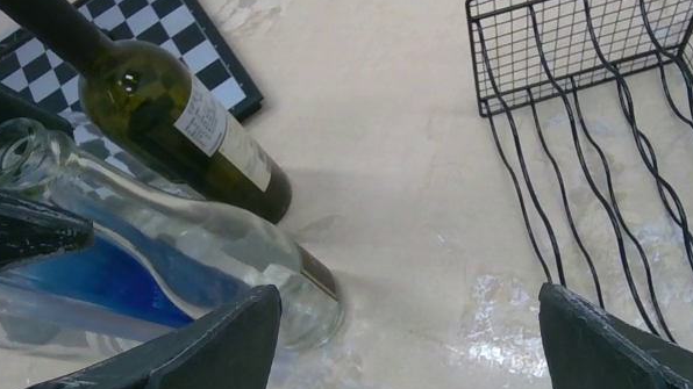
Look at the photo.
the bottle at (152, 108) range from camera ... 330 millimetres
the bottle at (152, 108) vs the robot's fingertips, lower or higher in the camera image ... higher
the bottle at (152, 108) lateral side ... left
